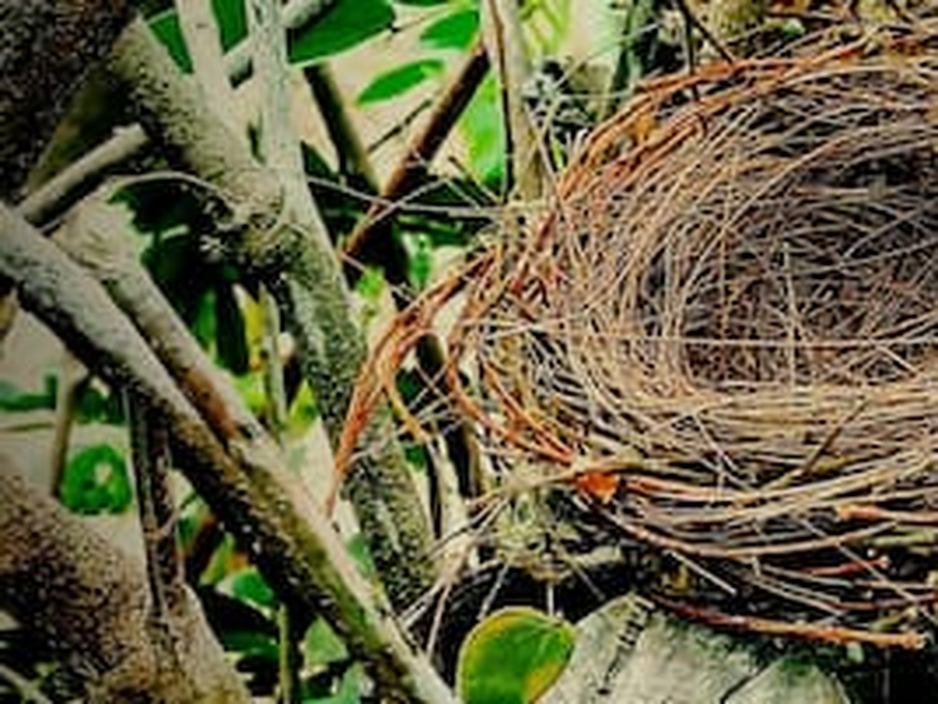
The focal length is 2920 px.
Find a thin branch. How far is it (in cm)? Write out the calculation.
Pixel: (302, 292)
Endpoints: (141, 26), (428, 586)
Apparent span = √((428 - 141)² + (586 - 26)²) = 629 px
Physical span ≈ 12.1 cm
Distance = focal length × physical span / apparent span = 2920 × 12.1 / 629 = 56.2 cm
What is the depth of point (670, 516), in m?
0.558
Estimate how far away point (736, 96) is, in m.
0.665
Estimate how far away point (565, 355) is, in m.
0.607
